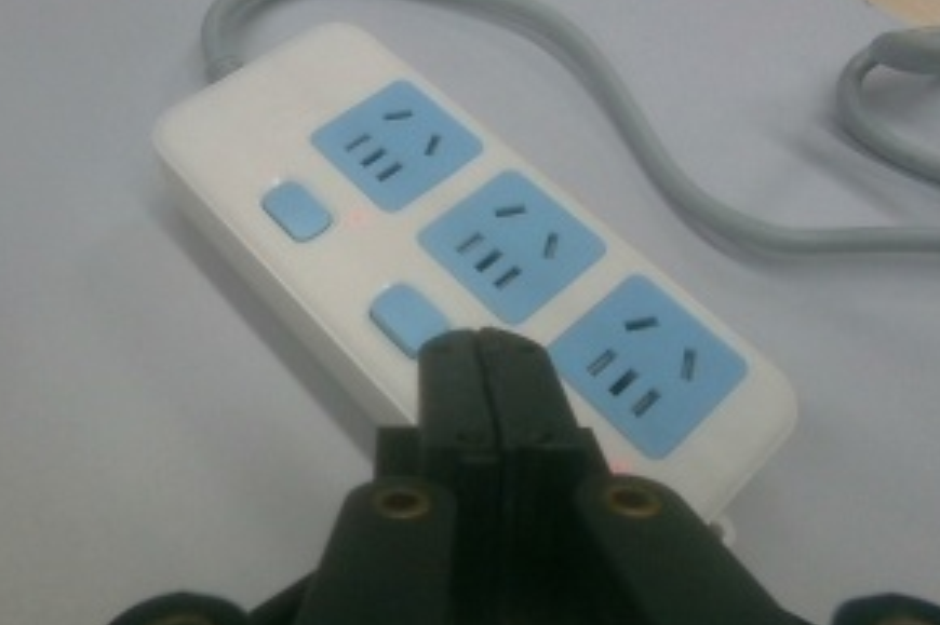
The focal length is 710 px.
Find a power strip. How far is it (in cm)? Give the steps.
Location: (377, 215)
Edges: (209, 92), (717, 510)
Size in the image = √((717 - 209)² + (510 - 92)²) = 658 px
Actual size ≈ 16.2 cm
Depth = focal length · actual size / size in the image = 710 · 16.2 / 658 = 17.5 cm
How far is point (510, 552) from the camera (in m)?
0.082
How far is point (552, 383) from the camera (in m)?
0.096
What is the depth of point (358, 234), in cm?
17.0
